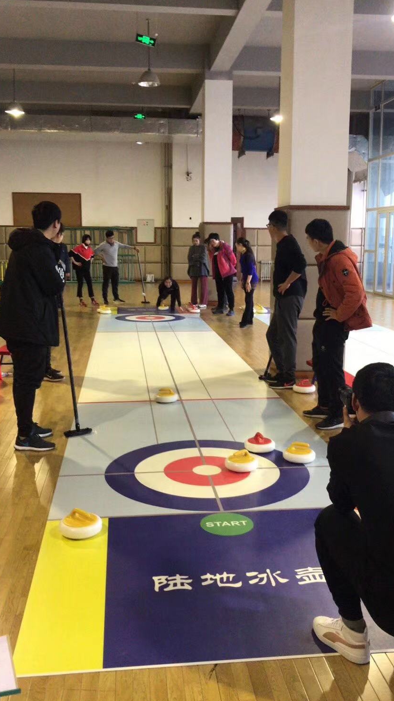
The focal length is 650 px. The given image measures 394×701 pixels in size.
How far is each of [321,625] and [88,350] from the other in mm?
6821

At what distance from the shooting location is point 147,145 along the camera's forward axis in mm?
21897

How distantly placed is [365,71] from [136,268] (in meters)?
11.1

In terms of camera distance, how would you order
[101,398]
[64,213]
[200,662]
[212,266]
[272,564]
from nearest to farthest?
1. [200,662]
2. [272,564]
3. [101,398]
4. [212,266]
5. [64,213]

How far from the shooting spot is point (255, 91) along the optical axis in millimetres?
17439

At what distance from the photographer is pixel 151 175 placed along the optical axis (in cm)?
2206

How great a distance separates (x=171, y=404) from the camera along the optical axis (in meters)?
6.26

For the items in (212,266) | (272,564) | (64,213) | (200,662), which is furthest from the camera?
(64,213)

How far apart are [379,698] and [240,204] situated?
21176 mm

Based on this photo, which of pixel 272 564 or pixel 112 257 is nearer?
pixel 272 564

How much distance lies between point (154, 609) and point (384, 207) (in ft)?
53.8

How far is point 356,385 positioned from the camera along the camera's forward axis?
2360 mm

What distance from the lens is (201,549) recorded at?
3.38m

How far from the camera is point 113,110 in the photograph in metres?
20.5

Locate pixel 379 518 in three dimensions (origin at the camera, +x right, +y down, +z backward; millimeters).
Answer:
(595, 548, -2113)

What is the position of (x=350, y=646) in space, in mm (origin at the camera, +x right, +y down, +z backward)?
(601, 1161, -2542)

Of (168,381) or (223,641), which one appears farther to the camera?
(168,381)

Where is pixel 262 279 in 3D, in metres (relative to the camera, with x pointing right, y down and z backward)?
(2.33, -2.54, -22.99)

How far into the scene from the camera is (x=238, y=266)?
22.4 metres

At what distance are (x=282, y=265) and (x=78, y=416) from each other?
2586 mm

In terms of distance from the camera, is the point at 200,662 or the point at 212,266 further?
the point at 212,266

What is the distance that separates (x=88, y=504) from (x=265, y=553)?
1.20 meters

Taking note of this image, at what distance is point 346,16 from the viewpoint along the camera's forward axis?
6.91m
